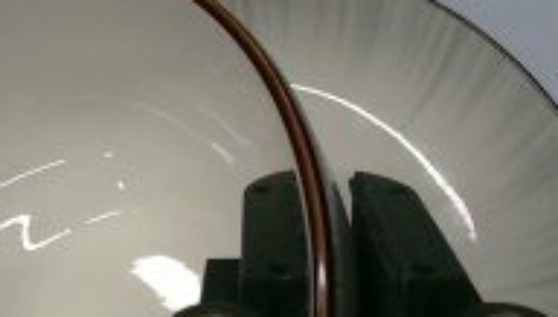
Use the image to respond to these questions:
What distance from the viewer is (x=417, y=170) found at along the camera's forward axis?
6.03 inches

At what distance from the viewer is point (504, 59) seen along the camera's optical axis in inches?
5.49

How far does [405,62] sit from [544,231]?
5.0 cm

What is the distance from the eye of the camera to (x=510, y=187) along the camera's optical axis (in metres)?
0.14

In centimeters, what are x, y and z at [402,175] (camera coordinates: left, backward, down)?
(-3.0, -15.4, 0.4)

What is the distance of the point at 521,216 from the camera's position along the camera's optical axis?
5.47 inches

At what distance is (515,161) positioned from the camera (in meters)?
0.14

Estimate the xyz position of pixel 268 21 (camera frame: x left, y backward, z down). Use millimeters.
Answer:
(3, -164, -35)

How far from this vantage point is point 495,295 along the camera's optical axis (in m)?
0.14

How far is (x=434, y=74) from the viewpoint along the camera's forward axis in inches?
5.88

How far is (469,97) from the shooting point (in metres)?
0.14

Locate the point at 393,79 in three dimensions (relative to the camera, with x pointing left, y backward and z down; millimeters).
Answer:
(-28, -155, -19)

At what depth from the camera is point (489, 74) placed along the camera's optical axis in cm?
14.2
